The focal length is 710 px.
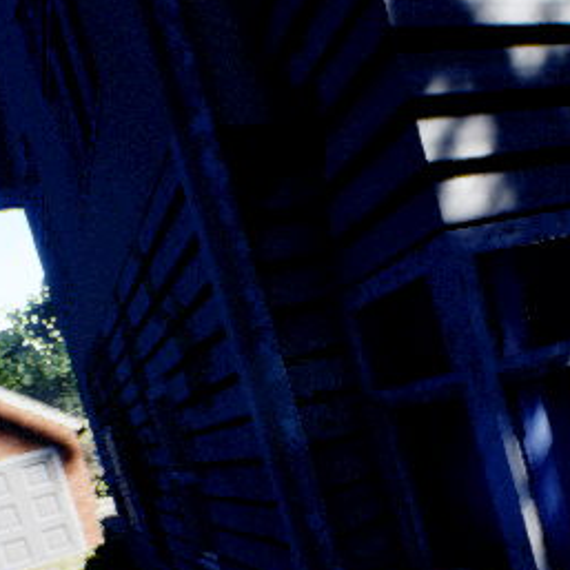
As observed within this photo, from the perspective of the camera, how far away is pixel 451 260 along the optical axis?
265 cm

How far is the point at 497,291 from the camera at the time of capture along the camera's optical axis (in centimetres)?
281

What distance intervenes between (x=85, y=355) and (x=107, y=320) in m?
3.23

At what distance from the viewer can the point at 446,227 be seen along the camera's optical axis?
2.67m

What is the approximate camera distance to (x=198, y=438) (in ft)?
16.0

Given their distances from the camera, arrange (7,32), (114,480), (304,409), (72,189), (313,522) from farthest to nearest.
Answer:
(114,480), (7,32), (72,189), (304,409), (313,522)

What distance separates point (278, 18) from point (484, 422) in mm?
2174

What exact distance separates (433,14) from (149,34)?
1.48 meters

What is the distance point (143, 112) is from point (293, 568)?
255 cm

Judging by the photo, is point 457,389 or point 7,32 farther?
point 7,32

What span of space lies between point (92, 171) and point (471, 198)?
4.08 m

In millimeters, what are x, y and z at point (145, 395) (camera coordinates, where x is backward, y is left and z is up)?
(-6540, 1218, -1031)

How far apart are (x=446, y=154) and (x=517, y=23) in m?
0.70

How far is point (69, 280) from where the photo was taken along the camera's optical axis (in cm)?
1041

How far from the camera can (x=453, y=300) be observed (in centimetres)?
268

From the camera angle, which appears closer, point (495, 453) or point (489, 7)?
point (495, 453)

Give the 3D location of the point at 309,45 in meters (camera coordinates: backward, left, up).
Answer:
(-3.43, -0.14, 1.02)

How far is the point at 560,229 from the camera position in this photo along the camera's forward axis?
2.84m

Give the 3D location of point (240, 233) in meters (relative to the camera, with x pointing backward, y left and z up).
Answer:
(-3.51, 0.19, 0.21)

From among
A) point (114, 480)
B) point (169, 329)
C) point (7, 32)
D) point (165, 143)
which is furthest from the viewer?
point (114, 480)

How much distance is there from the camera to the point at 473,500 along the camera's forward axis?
329 cm

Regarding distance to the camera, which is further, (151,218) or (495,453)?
(151,218)

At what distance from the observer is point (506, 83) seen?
2916mm
